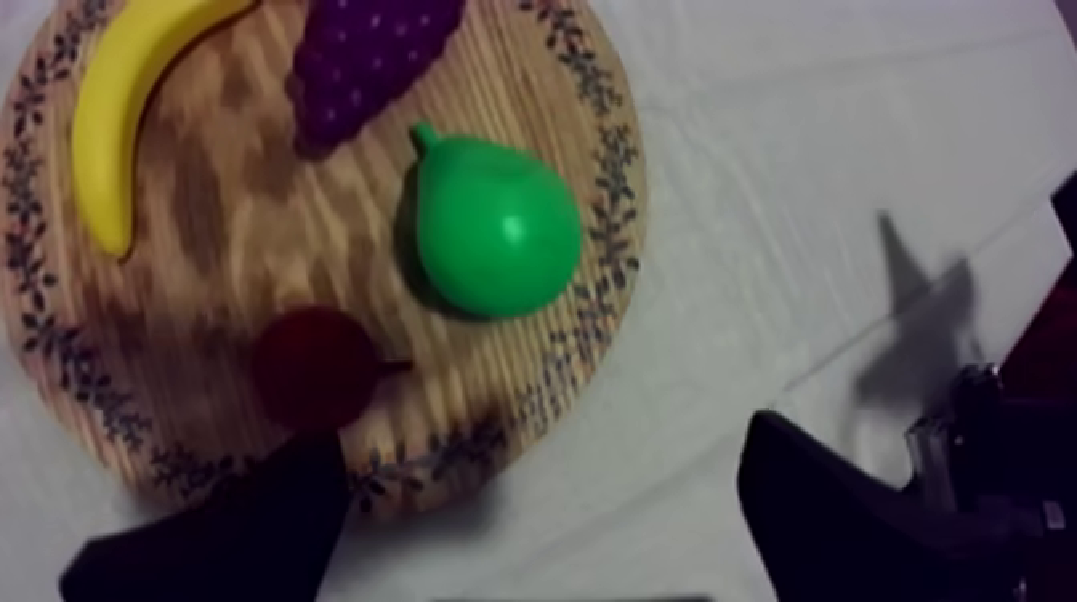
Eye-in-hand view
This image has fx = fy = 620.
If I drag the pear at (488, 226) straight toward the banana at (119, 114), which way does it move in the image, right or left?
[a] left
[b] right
a
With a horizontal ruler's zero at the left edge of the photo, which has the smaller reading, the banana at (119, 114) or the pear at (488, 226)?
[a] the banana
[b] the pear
a
